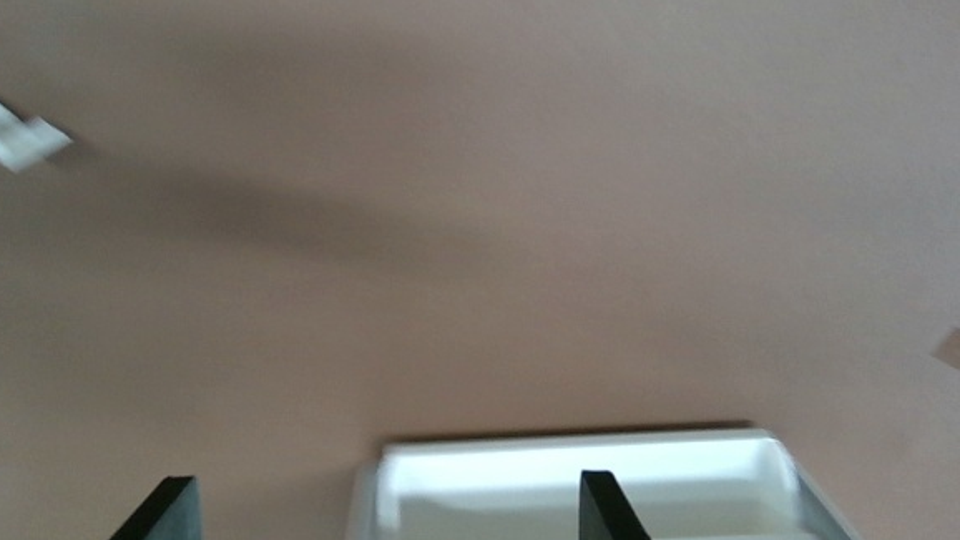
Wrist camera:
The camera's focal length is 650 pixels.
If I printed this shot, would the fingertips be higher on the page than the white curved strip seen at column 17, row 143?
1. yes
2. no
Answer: 2
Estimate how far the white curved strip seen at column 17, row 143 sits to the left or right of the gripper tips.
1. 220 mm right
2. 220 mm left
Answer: 2
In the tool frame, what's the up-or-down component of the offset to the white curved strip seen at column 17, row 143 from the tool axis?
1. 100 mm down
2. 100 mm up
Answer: 2
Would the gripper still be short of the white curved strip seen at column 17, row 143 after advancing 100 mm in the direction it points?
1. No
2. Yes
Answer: 2
